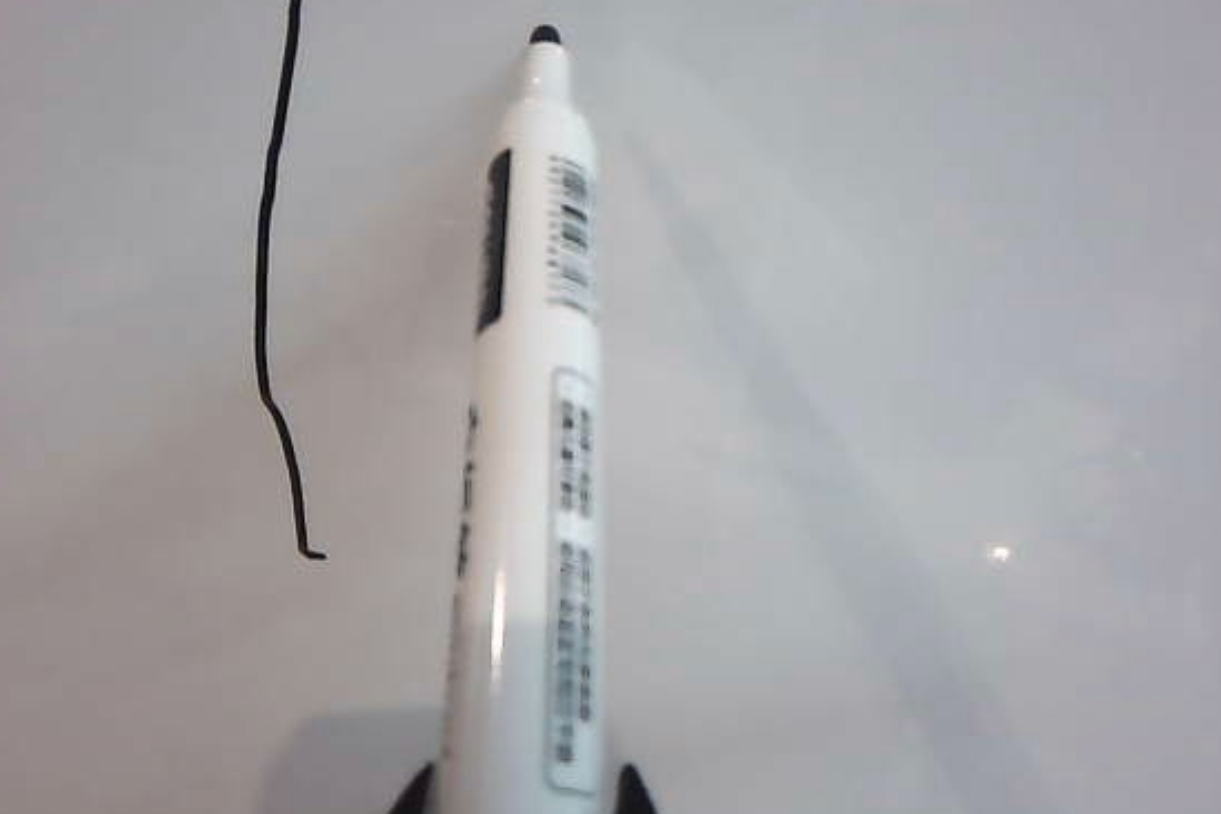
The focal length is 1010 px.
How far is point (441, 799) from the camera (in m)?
0.091
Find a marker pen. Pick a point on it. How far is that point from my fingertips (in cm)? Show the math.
Where the fingertips would meet: at (532, 788), depth ~ 9.6 cm
Marker pen: at (521, 752), depth ~ 9.1 cm
Ahead = object depth - fingertip depth = 9.1 - 9.6 = -0.5 cm
Right of the fingertips ~ -0.1 cm
Down from the fingertips ~ -0.5 cm
Total distance = sqrt(ahead**2 + right**2 + down**2) = sqrt((-0.5)**2 + (-0.1)**2 + (-0.5)**2) = 0.7 cm
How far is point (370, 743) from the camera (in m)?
0.244
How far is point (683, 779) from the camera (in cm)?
21.5
